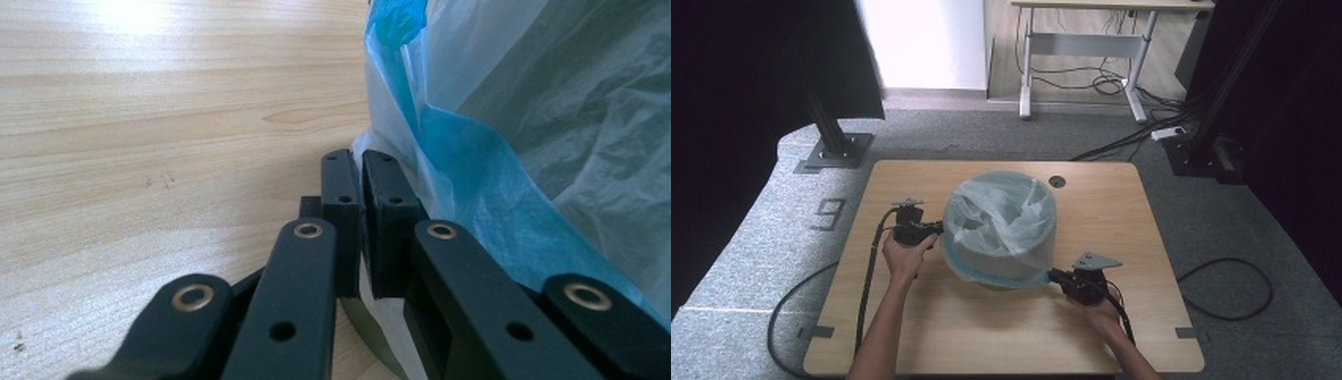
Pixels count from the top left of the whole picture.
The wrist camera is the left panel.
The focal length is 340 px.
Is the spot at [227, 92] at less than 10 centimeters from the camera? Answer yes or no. No.
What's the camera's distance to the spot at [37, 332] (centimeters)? It's 12.4 centimeters away.
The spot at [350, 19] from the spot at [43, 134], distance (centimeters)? That's roughly 28.6 centimeters.
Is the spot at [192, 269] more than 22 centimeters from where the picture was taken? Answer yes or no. No.
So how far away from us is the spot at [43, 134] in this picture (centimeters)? I'd say 16.0 centimeters.
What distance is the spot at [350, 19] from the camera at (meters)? That's 0.350 meters.
